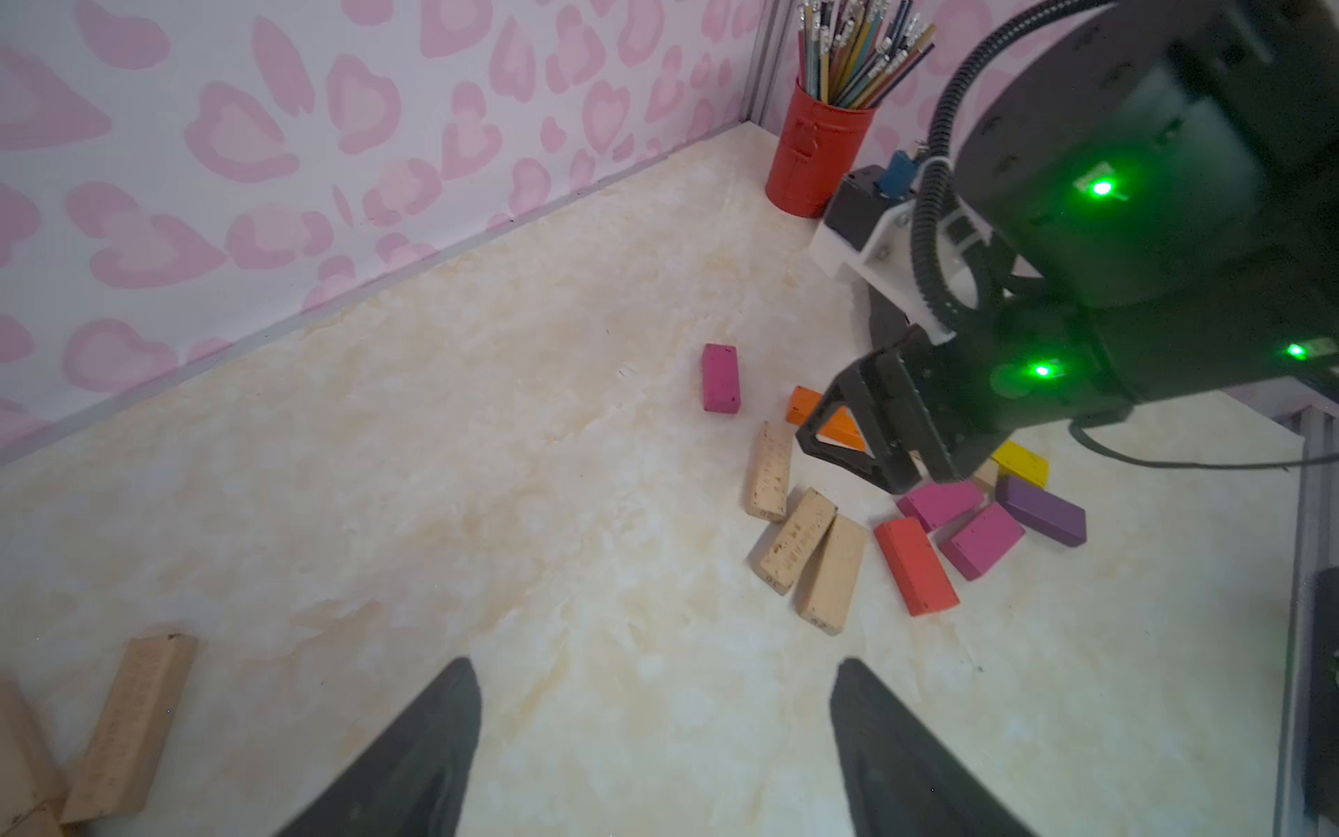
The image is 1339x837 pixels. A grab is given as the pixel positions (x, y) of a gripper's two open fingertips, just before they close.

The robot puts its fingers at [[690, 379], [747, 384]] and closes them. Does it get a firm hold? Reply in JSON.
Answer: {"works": true}

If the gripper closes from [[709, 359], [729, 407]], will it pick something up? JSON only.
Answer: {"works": false, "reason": "too_narrow"}

